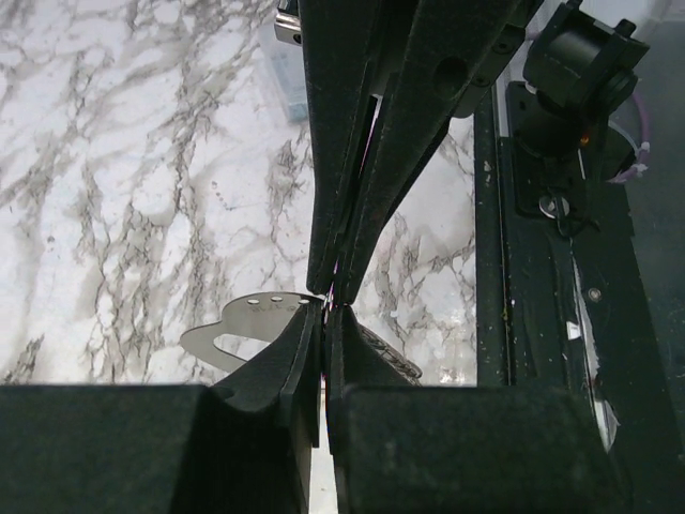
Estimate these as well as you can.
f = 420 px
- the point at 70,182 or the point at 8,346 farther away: the point at 70,182
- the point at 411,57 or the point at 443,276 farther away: the point at 443,276
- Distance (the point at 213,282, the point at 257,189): 11 centimetres
